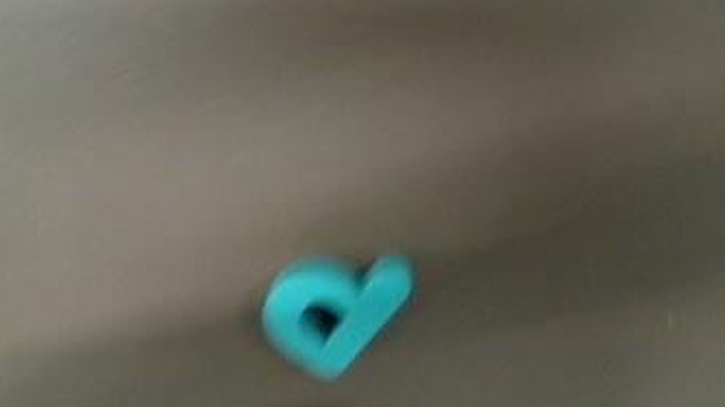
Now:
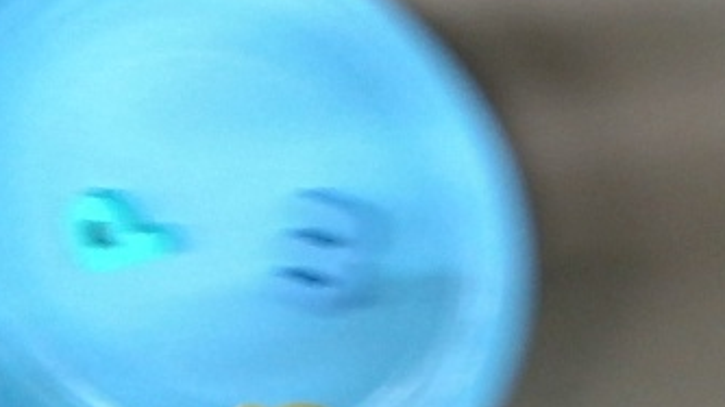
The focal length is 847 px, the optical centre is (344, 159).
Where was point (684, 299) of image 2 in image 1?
out of view
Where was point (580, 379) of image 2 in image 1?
out of view
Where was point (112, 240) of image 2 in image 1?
out of view
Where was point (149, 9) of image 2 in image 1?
out of view
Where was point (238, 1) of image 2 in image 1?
out of view
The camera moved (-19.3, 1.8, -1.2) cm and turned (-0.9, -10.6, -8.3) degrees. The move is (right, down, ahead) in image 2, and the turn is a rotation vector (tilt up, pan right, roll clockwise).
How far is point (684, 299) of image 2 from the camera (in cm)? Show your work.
Match in image 1: out of view, so can't triangulate
Estimated depth: about 24.3 cm
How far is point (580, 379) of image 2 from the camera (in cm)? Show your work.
Match in image 1: out of view, so can't triangulate
Estimated depth: about 25.6 cm
